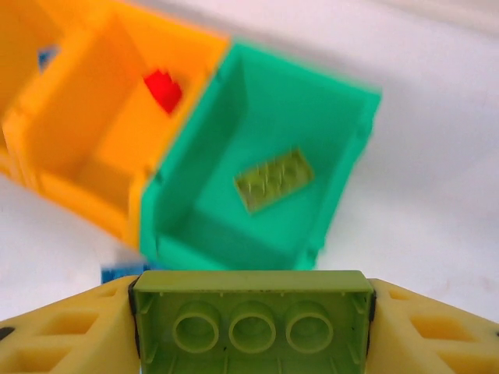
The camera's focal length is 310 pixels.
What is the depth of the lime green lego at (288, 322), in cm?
8.4
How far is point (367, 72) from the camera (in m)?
0.309
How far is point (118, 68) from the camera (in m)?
0.288
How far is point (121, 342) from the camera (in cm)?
7.4
